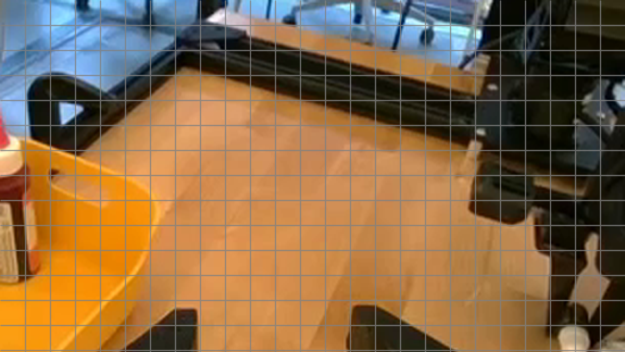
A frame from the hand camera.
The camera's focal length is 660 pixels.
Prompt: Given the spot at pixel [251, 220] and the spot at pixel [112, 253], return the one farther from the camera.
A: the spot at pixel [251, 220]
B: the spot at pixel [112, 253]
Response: A

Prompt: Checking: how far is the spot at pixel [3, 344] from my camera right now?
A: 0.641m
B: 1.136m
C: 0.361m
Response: C

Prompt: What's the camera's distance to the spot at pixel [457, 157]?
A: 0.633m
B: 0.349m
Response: A

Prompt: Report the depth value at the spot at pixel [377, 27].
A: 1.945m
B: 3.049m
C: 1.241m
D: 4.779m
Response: B

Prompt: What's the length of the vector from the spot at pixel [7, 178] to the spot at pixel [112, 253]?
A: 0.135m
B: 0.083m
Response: B

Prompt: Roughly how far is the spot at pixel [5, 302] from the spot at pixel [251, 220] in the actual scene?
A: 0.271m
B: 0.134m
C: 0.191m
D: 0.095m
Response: C

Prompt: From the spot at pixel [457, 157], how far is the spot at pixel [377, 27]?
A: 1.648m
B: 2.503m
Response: B

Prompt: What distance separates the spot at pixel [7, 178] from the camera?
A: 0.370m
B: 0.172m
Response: A

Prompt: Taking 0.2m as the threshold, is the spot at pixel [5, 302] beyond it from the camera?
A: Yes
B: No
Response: A

